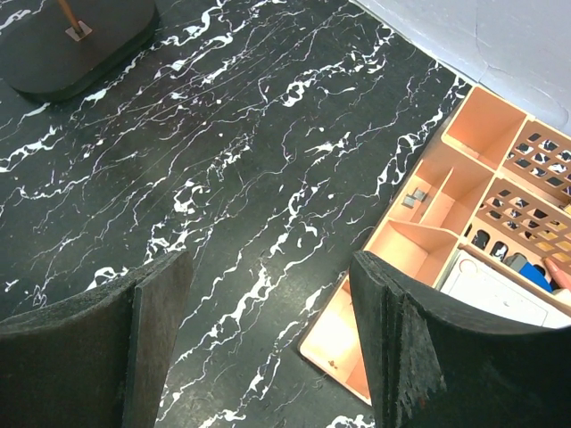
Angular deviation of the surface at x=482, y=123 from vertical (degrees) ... 0
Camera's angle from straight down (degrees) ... 18
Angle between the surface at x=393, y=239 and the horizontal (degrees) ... 9
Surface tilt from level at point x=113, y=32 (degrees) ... 1
